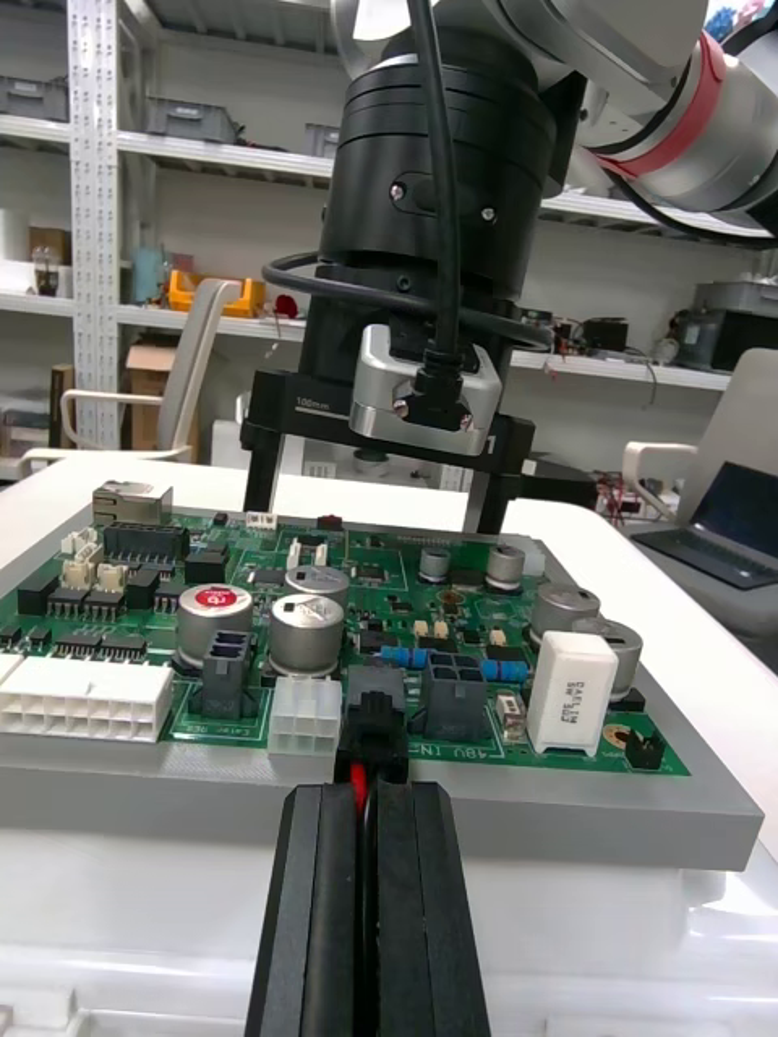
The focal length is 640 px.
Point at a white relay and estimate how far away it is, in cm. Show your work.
Location: (568, 689)
Opposite edges: (558, 749), (583, 635)
Size in pixels = sqrt((583 - 558)^2 + (749 - 635)^2) = 117 px
True size: about 2.5 cm
Depth = focal length * true size / size in pixels = 640 * 2.5 / 117 = 13.7 cm
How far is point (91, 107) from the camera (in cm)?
211.0
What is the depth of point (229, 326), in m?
2.360
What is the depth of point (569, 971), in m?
0.136
